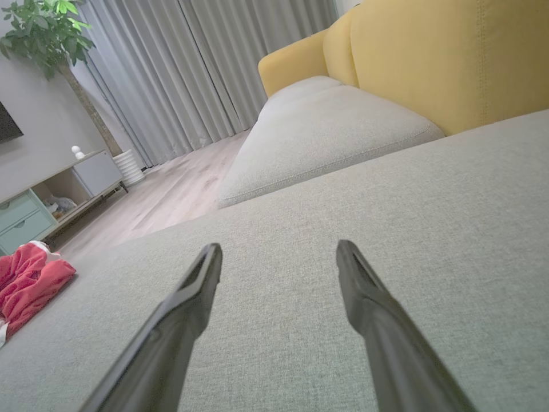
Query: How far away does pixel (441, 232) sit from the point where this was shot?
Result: 23.9 centimeters.
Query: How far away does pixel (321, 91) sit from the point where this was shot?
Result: 146.7 centimeters.
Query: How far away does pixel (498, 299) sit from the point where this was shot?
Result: 17.3 centimeters.
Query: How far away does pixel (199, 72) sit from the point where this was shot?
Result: 355.4 centimeters.
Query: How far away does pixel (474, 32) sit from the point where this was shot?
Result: 49.0 centimeters.
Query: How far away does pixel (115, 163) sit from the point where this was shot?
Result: 312.3 centimeters.
